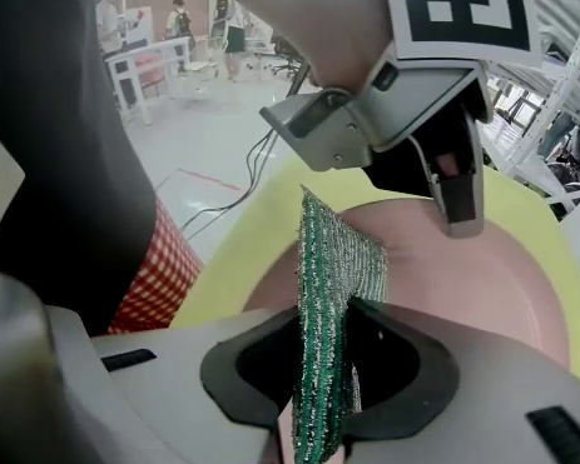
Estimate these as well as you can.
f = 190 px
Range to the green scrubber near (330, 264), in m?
0.095
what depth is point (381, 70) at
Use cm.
5.0
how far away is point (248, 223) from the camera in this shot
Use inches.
7.3
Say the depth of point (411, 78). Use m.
0.047
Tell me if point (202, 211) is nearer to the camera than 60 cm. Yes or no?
No.
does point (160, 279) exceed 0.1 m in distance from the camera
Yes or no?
Yes.
